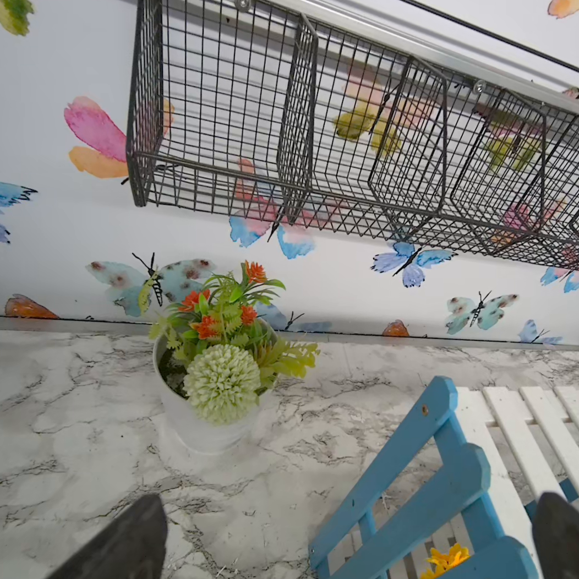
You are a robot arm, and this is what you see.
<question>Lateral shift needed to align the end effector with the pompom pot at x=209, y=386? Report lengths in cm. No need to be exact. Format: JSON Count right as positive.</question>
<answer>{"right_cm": -11}</answer>
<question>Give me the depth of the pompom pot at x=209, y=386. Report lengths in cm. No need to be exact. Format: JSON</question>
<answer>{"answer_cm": 31}</answer>
